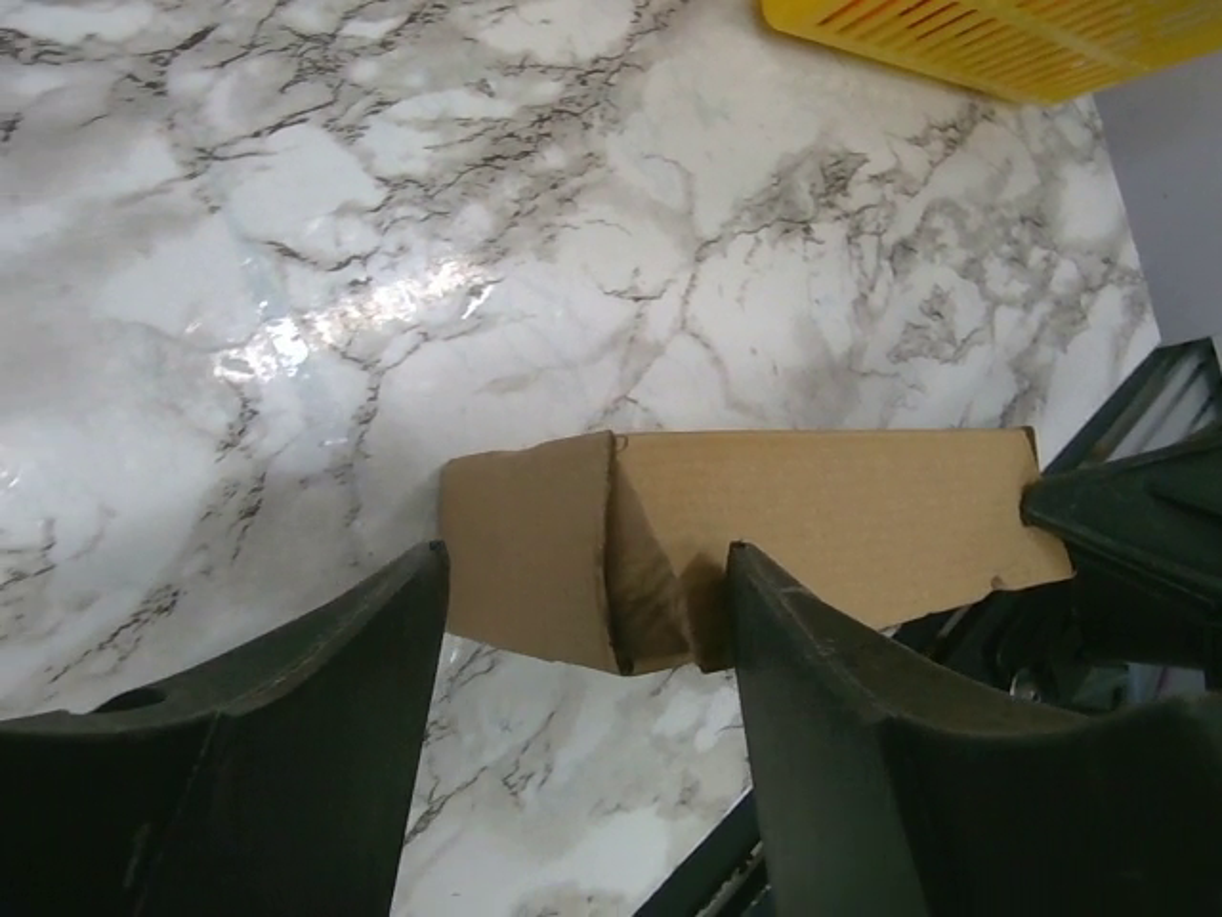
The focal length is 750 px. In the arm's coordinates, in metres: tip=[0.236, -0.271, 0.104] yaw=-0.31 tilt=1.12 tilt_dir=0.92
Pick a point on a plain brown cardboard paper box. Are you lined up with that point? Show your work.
Plain brown cardboard paper box: pixel (587, 543)
Going straight down, the gripper lands at: (578, 561)
Error right in the picture ≈ 0.002 m
Error up in the picture ≈ 0.004 m
Picture right, in the arm's axes = (cos(yaw), sin(yaw)) = (cos(-0.31), sin(-0.31)) = (0.952, -0.305)
Picture up, in the arm's axes = (-sin(yaw), cos(yaw)) = (0.305, 0.952)
Move = error right · picture right + error up · picture up = 0.002 · (0.952, -0.305) + 0.004 · (0.305, 0.952) = (0.003, 0.003) m
Goal = tip + move = (0.236, -0.271) + (0.003, 0.003) = (0.239, -0.268) m
Length of the move = √(0.003² + 0.003²) = 0.004 m
Lined up (within 0.02 m)? 0.004 < 0.02, so yes
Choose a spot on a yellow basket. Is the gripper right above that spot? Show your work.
Yellow basket: pixel (1016, 48)
Going straight down, the gripper lands at: (578, 561)
Error right in the picture ≈ 0.270 m
Error up in the picture ≈ 0.251 m
Picture right, in the arm's axes = (cos(yaw), sin(yaw)) = (cos(-0.31), sin(-0.31)) = (0.952, -0.305)
Picture up, in the arm's axes = (-sin(yaw), cos(yaw)) = (0.305, 0.952)
Move = error right · picture right + error up · picture up = 0.270 · (0.952, -0.305) + 0.251 · (0.305, 0.952) = (0.334, 0.157) m
Goal = tip + move = (0.236, -0.271) + (0.334, 0.157) = (0.570, -0.114) m
Length of the move = √(0.334² + 0.157²) = 0.369 m
Lined up (within 0.02 m)? 0.369 ≥ 0.02, so no
